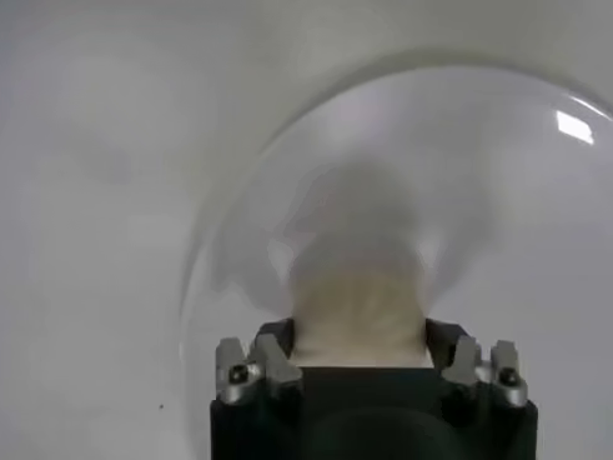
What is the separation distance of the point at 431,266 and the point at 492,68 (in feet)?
0.428

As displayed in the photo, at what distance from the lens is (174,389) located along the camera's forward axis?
0.245m

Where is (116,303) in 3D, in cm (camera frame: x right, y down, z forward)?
(-11.1, 4.3, 24.8)

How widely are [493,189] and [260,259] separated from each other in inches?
5.61

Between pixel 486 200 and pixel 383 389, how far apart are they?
140mm

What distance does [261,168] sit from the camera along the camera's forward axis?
0.750ft

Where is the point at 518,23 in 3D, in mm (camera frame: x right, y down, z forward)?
(134, -130, 246)

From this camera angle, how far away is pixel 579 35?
0.805ft

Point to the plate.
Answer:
[587,251]

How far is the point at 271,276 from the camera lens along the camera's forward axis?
233mm

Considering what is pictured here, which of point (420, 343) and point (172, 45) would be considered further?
point (172, 45)

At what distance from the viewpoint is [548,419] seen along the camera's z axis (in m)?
0.232

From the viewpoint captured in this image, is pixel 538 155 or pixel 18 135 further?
pixel 18 135

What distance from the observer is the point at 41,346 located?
0.816 ft

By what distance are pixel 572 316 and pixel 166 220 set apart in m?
0.250

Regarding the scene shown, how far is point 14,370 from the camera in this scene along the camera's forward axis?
248 millimetres

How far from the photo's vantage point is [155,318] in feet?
0.811
